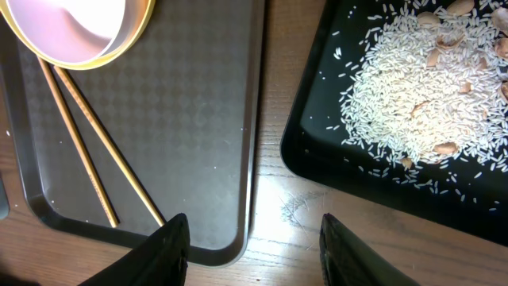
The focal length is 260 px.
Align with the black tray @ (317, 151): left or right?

right

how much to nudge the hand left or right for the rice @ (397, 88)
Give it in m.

right 0.122 metres

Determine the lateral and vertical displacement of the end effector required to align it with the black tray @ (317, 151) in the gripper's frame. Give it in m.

right 0.063 metres and down 0.040 metres

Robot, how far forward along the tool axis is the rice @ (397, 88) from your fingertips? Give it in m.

0.144 metres

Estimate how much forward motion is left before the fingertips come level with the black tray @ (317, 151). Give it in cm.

15.1 centimetres

